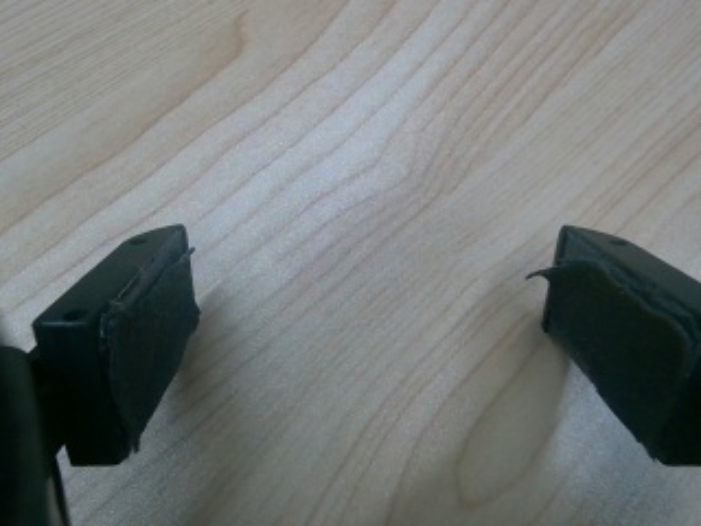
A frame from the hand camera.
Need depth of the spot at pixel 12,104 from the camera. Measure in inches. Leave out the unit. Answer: 5.2
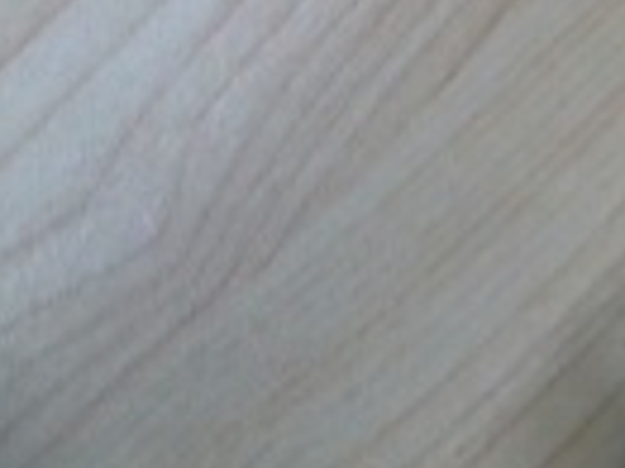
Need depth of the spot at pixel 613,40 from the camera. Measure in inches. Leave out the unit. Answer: 5.3
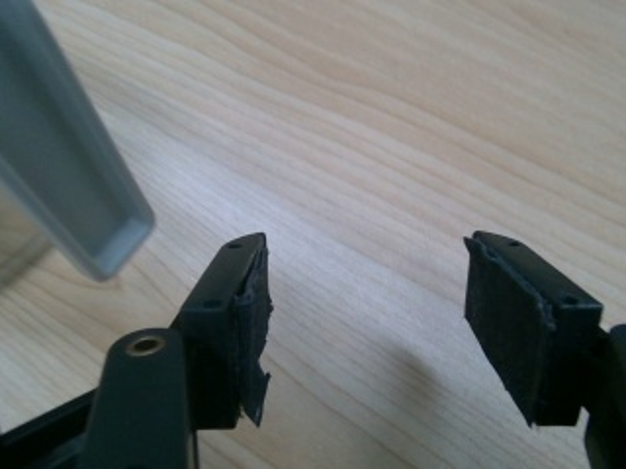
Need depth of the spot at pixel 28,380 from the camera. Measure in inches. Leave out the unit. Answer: 4.7
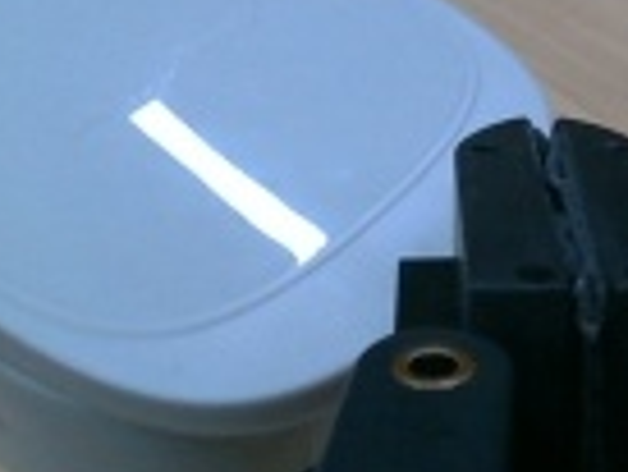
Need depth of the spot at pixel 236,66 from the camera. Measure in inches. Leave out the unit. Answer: 6.2
